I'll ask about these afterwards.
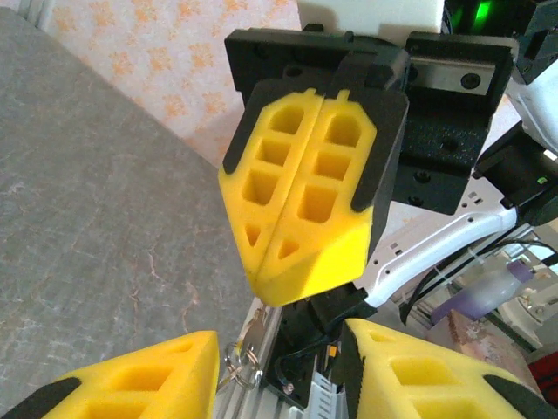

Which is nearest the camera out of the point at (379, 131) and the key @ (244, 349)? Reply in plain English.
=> When the point at (379, 131) and the key @ (244, 349) are compared by distance to the camera, the closer is the point at (379, 131).
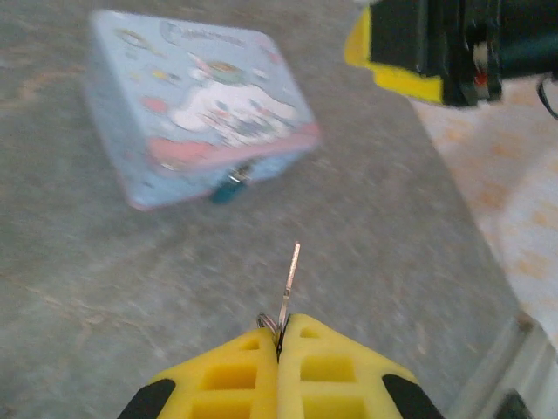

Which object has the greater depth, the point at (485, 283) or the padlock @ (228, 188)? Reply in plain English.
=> From the camera's viewpoint, the farther of the point at (485, 283) and the padlock @ (228, 188) is the point at (485, 283).
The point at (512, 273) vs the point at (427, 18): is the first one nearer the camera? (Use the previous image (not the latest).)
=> No
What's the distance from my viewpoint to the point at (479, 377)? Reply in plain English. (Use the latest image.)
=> Measured from the camera, the point at (479, 377) is 0.455 m away.
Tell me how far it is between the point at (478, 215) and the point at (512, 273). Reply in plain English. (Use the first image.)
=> The straight-line distance between the point at (478, 215) and the point at (512, 273) is 0.503 m.
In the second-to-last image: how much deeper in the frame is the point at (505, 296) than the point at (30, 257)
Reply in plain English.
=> Taking the point at (30, 257) as the reference, the point at (505, 296) is farther away by 0.401 m.
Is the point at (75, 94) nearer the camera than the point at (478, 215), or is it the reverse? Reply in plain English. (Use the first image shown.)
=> Of the point at (75, 94) and the point at (478, 215), the shallower in depth is the point at (478, 215).
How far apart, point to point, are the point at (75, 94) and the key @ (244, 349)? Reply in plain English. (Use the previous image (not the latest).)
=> From the point at (75, 94) to the key @ (244, 349) it is 0.528 m.
